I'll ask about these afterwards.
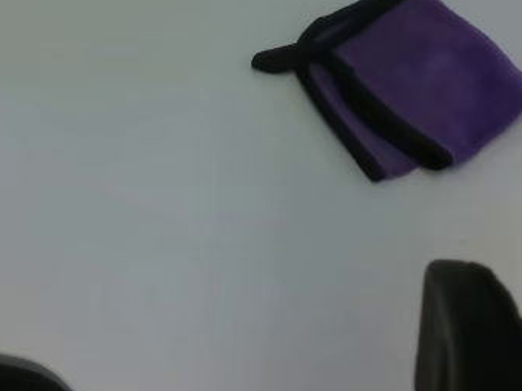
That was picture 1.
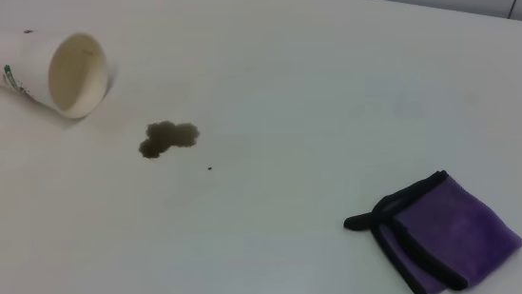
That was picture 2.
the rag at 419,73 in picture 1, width Around 4.6 in.
